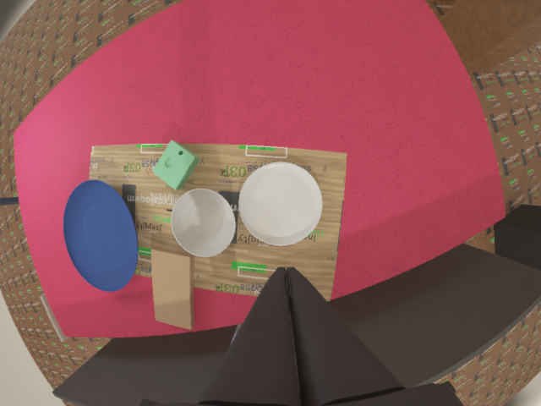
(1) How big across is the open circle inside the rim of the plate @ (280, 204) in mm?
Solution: 156 mm
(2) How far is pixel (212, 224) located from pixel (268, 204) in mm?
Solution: 120 mm
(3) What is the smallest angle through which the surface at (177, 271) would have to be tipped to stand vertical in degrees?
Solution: 90 degrees
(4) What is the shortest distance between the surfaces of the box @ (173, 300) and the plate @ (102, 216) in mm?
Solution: 31 mm
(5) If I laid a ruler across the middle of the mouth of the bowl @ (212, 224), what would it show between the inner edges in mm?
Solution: 127 mm
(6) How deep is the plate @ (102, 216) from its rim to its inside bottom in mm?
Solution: 33 mm
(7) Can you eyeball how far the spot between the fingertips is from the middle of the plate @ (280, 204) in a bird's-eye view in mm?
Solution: 33 mm
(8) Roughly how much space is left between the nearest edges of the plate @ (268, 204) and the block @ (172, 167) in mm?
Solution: 106 mm
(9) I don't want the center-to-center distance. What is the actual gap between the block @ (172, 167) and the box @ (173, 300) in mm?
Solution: 132 mm
